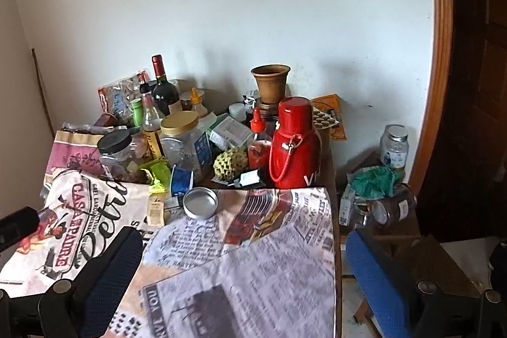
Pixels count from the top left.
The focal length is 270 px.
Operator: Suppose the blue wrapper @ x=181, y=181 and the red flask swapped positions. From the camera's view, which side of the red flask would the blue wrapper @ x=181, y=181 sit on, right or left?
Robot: right
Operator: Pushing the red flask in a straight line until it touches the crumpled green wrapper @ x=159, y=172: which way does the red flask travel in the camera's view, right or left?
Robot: left
